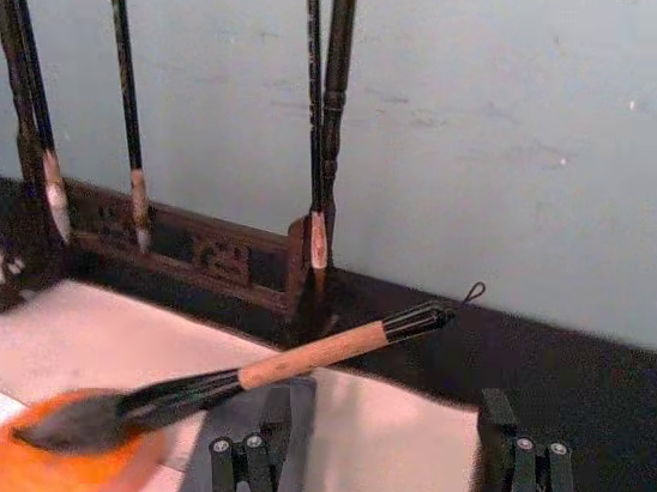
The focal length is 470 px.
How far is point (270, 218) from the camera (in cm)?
51.8
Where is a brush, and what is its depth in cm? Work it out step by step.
Pixel: (94, 424)
Edges: (29, 443), (444, 325)
Apparent span = √((444 − 29)² + (443 − 325)²) = 431 px
Actual span ≈ 23.4 cm
Depth = focal length × actual span / apparent span = 470 × 23.4 / 431 = 25.5 cm
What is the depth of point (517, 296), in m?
0.459
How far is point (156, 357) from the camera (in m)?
0.361
